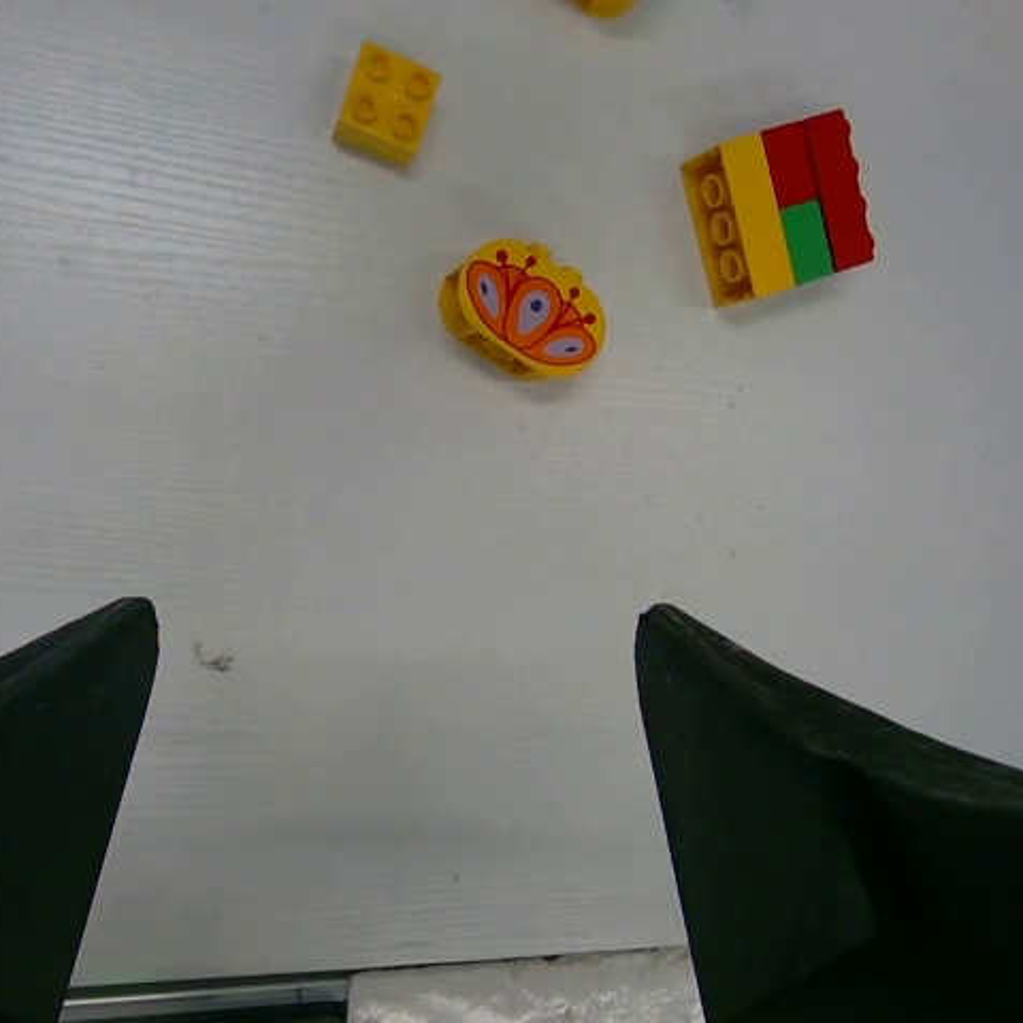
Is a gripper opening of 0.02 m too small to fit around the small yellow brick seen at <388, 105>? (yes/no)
yes
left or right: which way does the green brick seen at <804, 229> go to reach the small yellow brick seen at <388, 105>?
left
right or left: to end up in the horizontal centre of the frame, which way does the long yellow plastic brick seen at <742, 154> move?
left
